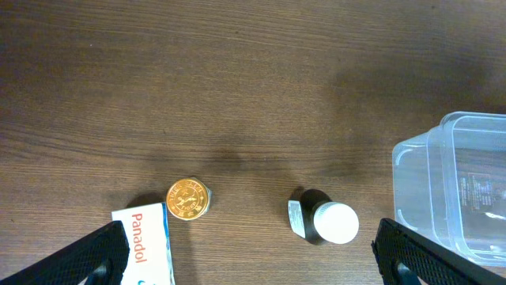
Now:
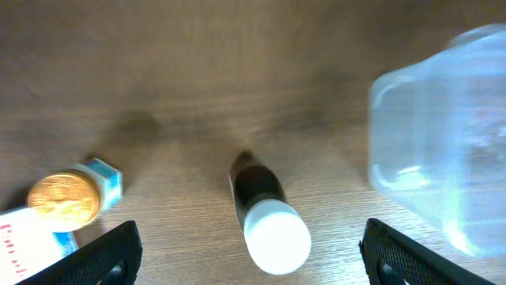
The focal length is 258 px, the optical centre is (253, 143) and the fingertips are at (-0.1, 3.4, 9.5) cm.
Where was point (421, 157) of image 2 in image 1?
[432, 207]
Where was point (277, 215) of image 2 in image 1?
[340, 206]
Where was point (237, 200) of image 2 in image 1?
[302, 211]
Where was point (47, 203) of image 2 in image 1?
[178, 198]
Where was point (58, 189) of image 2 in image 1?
[186, 189]
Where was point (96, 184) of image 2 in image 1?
[206, 190]
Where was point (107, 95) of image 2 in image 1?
[210, 137]
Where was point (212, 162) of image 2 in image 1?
[275, 192]
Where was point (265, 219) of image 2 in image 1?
[330, 208]
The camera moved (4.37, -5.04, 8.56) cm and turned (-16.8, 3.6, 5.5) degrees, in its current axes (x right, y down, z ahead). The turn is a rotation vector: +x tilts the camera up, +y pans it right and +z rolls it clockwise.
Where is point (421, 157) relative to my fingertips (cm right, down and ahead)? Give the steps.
Match in image 1: (432, 207)
Lens distortion: small
With the camera's turn undone = (432, 207) rotated by (16.8, -3.6, -5.5) degrees = (407, 114)
Shift in y = 114 - 157 = -43 px
Pixels from centre = 114 - 143 = -29 px
Depth = (focal length * move down - pixels from centre * move ahead) / shift = (258 * (-5.04) - (-29) * 8.56) / (-43) = (-1300.32 - (-248.24)) / (-43) = -1052.08 / (-43) = 24.5 cm
Right of the camera = (x - centre x) * depth / focal length = (421 - 253) * 24.5 / 258 = 16.0 cm
Down from the camera = (y - centre y) * depth / focal length = (157 - 143) * 24.5 / 258 = 1.3 cm
From the fingertips = (right, down, depth) - fingertips = (16.0, 1.3, 24.5) - (-0.1, 3.4, 9.5) = (16.1, -2.1, 15.0) cm
Between the fingers? no
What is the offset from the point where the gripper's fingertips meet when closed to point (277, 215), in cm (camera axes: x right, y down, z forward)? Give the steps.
Match in image 1: (340, 206)
Lens distortion: small
With the camera's turn undone = (340, 206) rotated by (16.8, -3.6, -5.5) degrees = (322, 121)
Shift in y = 121 - 215 = -94 px
Pixels from centre = 121 - 143 = -22 px
Depth = (focal length * move down - pixels from centre * move ahead) / shift = (258 * (-5.04) - (-22) * 8.56) / (-94) = (-1300.32 - (-188.32)) / (-94) = -1112 / (-94) = 11.8 cm
Right of the camera = (x - centre x) * depth / focal length = (277 - 253) * 11.8 / 258 = 1.1 cm
Down from the camera = (y - centre y) * depth / focal length = (215 - 143) * 11.8 / 258 = 3.3 cm
From the fingertips = (right, down, depth) - fingertips = (1.1, 3.3, 11.8) - (-0.1, 3.4, 9.5) = (1.2, -0.1, 2.3) cm
Between the fingers? no
